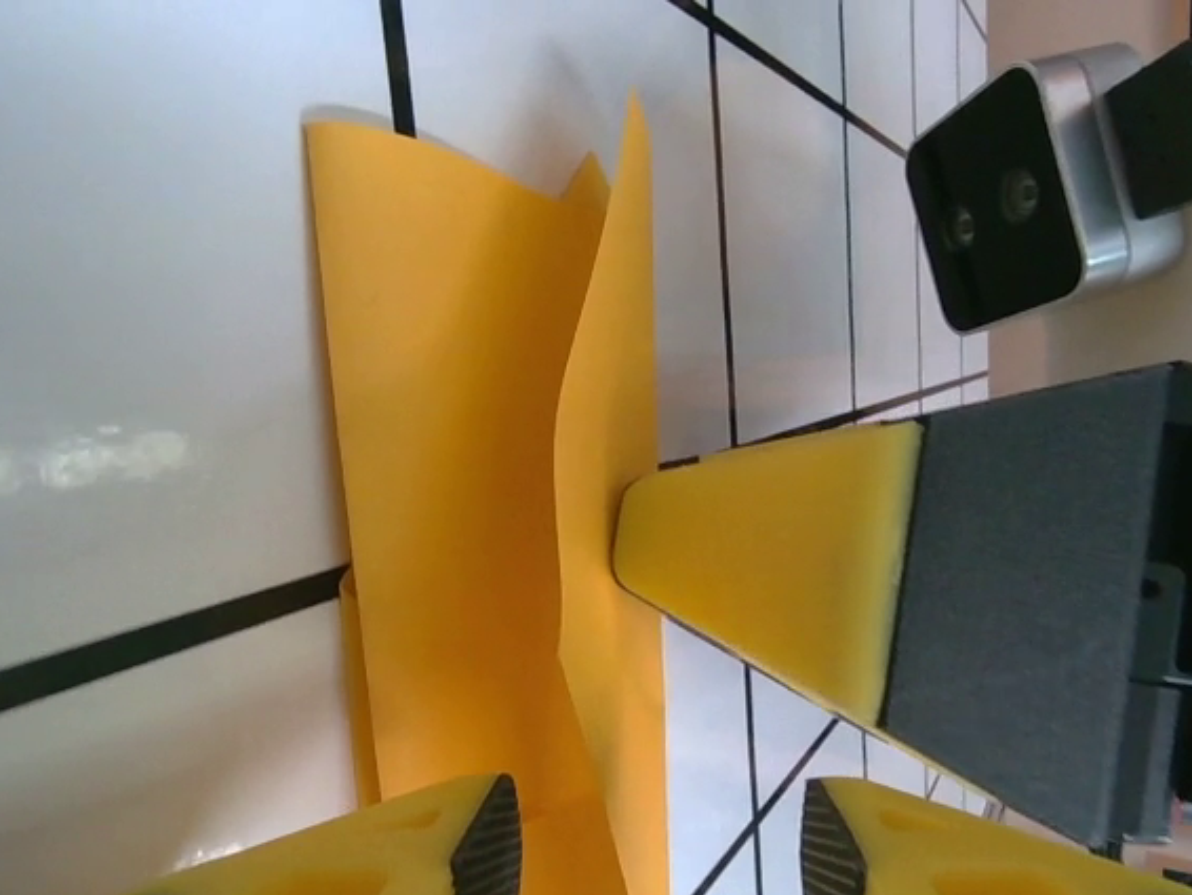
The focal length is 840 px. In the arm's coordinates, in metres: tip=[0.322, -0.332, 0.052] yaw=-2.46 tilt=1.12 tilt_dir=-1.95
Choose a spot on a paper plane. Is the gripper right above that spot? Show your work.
Paper plane: at (464, 422)
Spot straight below the gripper: (400, 760)
Gap right in the picture ≈ 0.011 m
Gap up in the picture ≈ 0.047 m
Picture right, in the arm's axes = (cos(yaw), sin(yaw)) = (cos(-2.46), sin(-2.46)) = (-0.777, -0.630)
Picture up, in the arm's axes = (-sin(yaw), cos(yaw)) = (0.630, -0.777)
Move = gap right * picture right + gap up * picture up = 0.011 * (-0.777, -0.630) + 0.047 * (0.630, -0.777) = (0.021, -0.043) m
New position = tip + move = (0.322, -0.332) + (0.021, -0.043) = (0.343, -0.375) m
Length of the move = sqrt(0.021^2 + (-0.043)^2) = 0.048 m
Lined up (within 0.02 m)? 0.048 >= 0.02, so no
